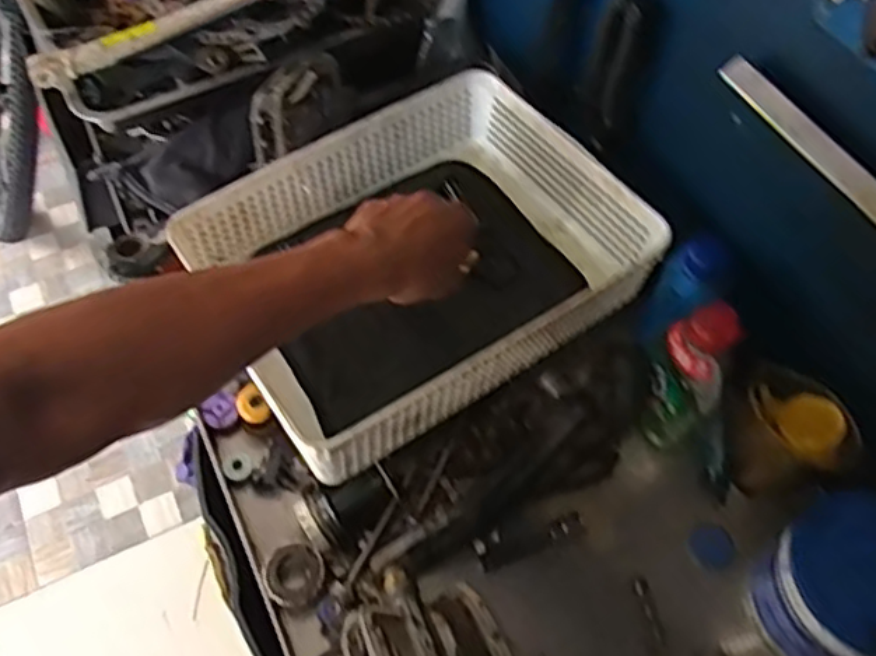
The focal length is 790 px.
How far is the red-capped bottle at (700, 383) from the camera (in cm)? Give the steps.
Edge pixels: (714, 301), (662, 449)
Physical span ≈ 12.1 cm
Apparent span = √((714 − 662)² + (449 − 301)²) = 157 px
Depth = focal length × physical span / apparent span = 790 × 12.1 / 157 = 60.9 cm
